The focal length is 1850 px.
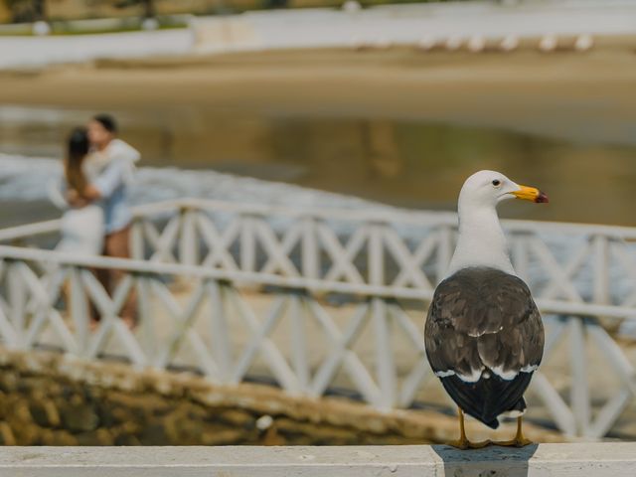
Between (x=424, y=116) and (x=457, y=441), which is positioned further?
(x=424, y=116)

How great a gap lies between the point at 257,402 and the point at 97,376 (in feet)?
5.70

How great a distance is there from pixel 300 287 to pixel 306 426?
103 centimetres

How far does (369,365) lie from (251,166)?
2795 cm

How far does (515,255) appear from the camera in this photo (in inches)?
680

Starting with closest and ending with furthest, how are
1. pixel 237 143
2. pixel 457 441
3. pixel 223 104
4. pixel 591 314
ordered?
pixel 457 441
pixel 591 314
pixel 237 143
pixel 223 104

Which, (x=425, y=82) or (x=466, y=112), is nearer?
(x=466, y=112)

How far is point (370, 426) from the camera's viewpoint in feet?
43.3

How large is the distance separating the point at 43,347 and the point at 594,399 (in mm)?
5051

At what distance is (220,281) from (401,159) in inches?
1108

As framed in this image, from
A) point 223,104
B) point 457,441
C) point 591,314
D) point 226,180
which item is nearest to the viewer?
point 457,441

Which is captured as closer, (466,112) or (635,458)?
(635,458)

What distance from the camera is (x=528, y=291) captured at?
20.4 feet

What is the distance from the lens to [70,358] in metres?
15.3

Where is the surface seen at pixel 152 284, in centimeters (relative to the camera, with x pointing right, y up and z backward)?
(-131, -37, -1473)

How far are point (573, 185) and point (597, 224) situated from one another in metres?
5.99

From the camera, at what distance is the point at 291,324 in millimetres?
13862

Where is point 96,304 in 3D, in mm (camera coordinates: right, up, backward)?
(-1799, -538, -15087)

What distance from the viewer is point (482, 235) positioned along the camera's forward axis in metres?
6.50

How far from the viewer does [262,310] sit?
59.7 feet

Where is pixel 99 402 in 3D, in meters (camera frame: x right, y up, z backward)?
(-1.72, -1.30, -14.62)

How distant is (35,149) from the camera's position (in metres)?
50.5

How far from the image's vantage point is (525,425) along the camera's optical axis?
12.7 metres
